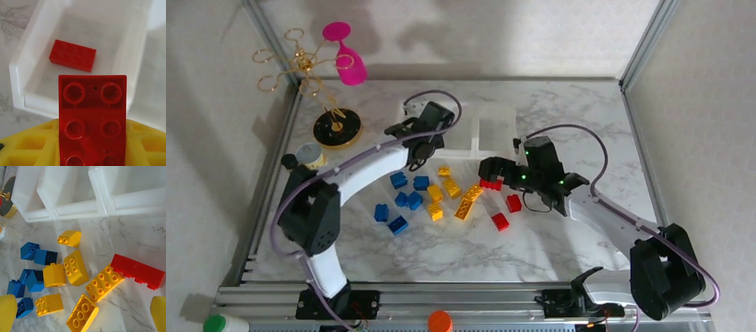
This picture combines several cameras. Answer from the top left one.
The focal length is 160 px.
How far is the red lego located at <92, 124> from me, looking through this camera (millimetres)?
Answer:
Maybe 74 mm.
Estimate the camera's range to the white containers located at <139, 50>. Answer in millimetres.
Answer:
The camera is 173 mm from the white containers located at <139, 50>.
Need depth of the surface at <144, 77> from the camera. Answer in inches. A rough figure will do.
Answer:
The camera is 10 in from the surface at <144, 77>.
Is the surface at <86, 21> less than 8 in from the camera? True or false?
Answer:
false
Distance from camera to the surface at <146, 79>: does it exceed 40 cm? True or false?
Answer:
false
